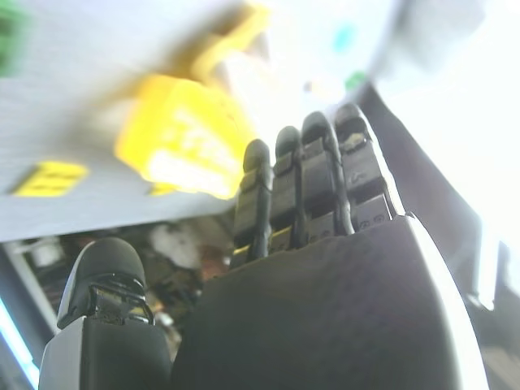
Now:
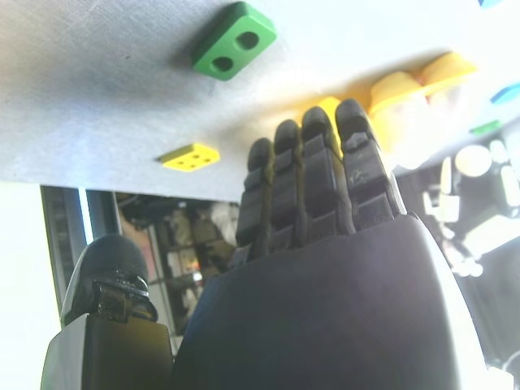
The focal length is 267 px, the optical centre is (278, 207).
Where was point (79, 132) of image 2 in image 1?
out of view
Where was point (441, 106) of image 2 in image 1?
[257, 50]
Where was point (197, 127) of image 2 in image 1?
[31, 142]
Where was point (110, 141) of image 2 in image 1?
out of view
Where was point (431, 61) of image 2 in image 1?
[236, 15]
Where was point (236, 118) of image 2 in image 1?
[68, 120]
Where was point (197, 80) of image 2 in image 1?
out of view
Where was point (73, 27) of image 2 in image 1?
out of view
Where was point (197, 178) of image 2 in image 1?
[81, 203]
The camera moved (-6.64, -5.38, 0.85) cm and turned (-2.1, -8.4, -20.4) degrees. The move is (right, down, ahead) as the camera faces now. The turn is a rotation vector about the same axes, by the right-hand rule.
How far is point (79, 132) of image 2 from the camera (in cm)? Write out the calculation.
Same point in image 1: out of view, so can't triangulate
Depth ≈ 18.6 cm
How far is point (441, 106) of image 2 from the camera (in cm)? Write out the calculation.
Same point in image 1: (257, 50)
Lens distortion: small
With the camera's turn undone = (257, 50) rotated by (2.1, 8.4, 20.4) degrees = (355, 44)
Shift in x = 355 − 441 = -86 px
Pixels from centre = 355 − 278 = 77 px
Depth = (focal length × move right − pixels from centre × move ahead) ÷ shift = (267 × (-6.64) − 77 × 0.85) ÷ (-86) = (-1772.88 − 65.45) ÷ (-86) = -1838.33 ÷ (-86) = 21.4 cm
